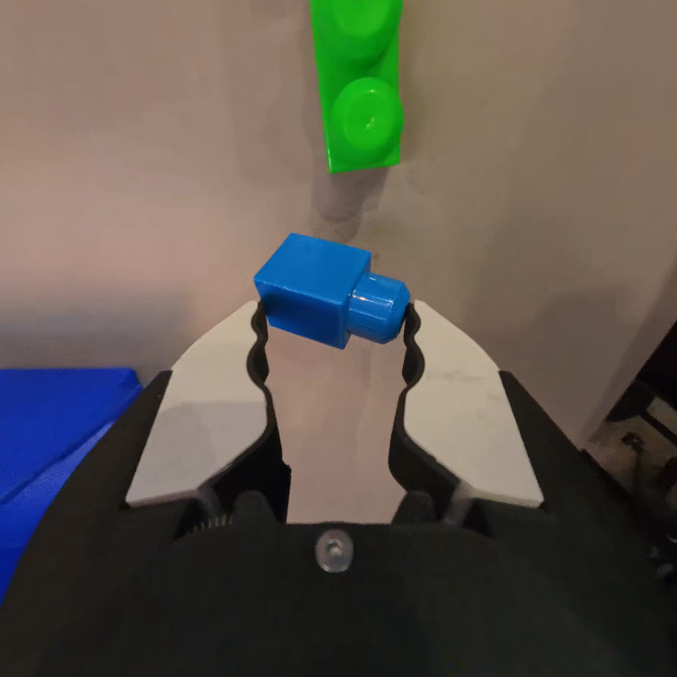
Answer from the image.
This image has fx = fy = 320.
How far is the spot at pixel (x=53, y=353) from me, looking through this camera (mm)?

Looks like 190 mm.

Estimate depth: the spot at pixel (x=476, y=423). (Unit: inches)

That's 3.0 in.

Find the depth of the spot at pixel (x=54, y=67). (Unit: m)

I'd say 0.126 m.

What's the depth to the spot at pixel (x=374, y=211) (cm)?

About 16.3 cm from the camera.

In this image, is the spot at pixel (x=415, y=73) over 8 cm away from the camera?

Yes

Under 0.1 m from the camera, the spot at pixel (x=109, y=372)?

No

